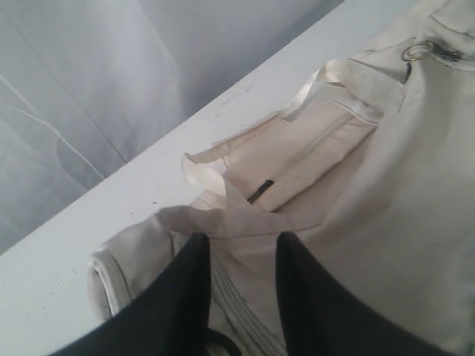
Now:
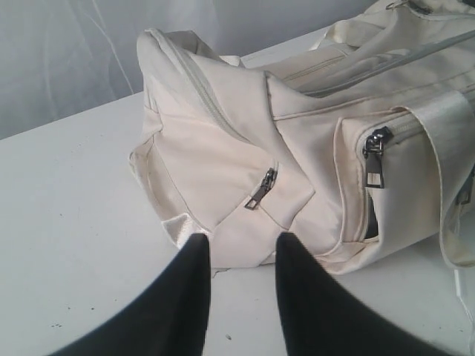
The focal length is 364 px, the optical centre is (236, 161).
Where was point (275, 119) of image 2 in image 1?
out of view
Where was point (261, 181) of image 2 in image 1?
out of view
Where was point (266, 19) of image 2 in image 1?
[232, 42]
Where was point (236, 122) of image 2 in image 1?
out of view
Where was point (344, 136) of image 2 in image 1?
out of view
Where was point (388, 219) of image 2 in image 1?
out of view
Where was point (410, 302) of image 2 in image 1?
out of view
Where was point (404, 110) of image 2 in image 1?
out of view
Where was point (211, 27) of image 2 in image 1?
[170, 72]
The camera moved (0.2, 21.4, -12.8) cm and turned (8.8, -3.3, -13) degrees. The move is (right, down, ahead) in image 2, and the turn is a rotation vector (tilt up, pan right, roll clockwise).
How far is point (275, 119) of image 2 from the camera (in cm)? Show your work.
Same point in image 1: out of view, so can't triangulate
Estimated depth ≈ 22.6 cm
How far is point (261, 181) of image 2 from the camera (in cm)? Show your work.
Same point in image 1: out of view, so can't triangulate
Estimated depth ≈ 30.4 cm
